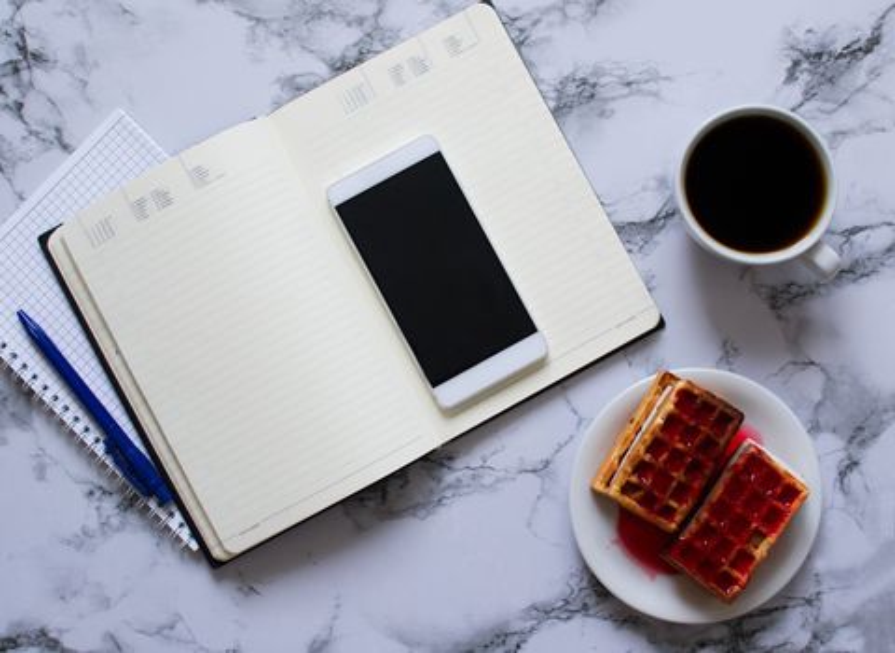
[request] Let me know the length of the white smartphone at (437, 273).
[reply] Best guess, 0.144m.
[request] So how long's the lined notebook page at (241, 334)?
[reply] Estimated 0.211m.
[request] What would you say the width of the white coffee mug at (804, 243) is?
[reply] I'd say 0.085m.
